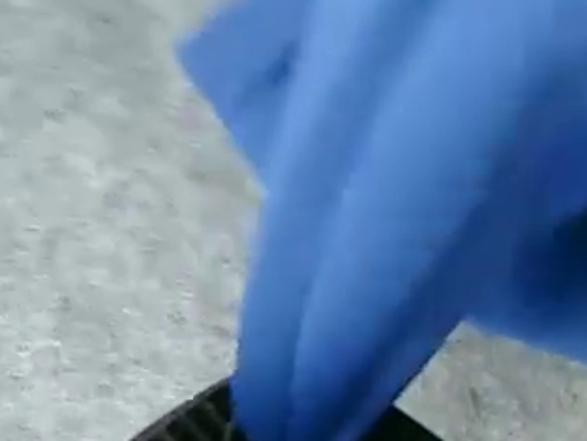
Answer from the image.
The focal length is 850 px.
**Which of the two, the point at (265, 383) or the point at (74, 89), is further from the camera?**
the point at (74, 89)

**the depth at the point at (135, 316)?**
approx. 22.0 cm

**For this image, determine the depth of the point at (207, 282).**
approx. 21.3 cm

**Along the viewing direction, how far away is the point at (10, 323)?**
approx. 23.0 cm

